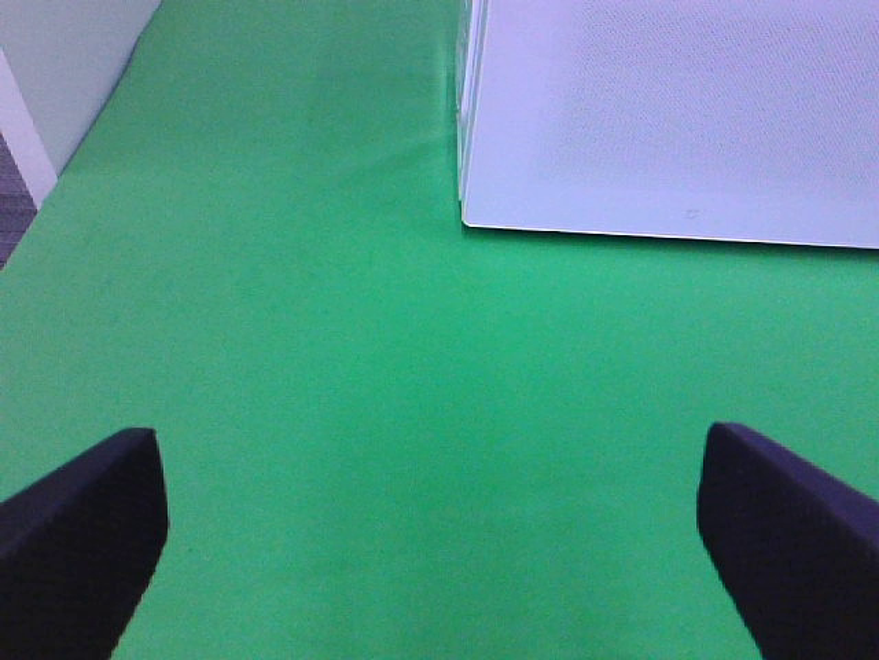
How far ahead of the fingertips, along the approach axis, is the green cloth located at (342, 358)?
28.4 cm
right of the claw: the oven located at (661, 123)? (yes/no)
yes
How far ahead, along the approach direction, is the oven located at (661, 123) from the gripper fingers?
33.7 cm
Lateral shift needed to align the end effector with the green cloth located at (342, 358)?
left: 5.5 cm
